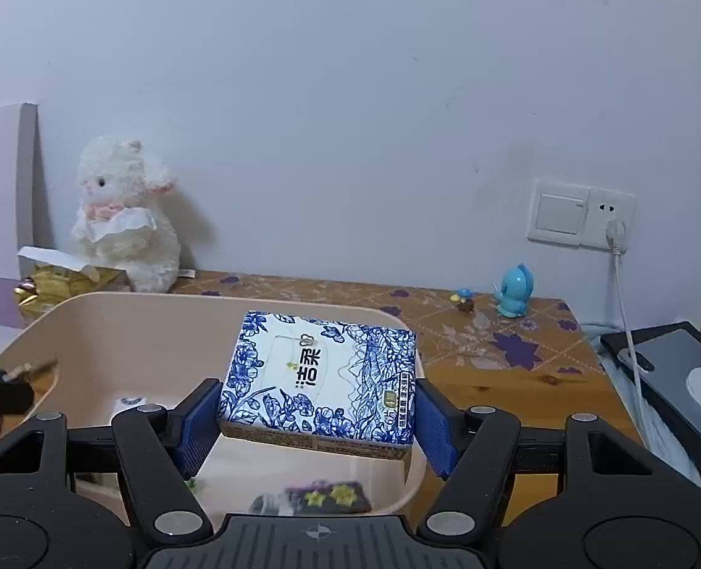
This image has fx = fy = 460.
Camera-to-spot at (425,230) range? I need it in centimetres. 63
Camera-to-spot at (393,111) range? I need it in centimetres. 57
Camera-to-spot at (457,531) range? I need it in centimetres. 6
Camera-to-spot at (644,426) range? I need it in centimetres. 47
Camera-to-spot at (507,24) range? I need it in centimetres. 50
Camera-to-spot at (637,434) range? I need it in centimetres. 38
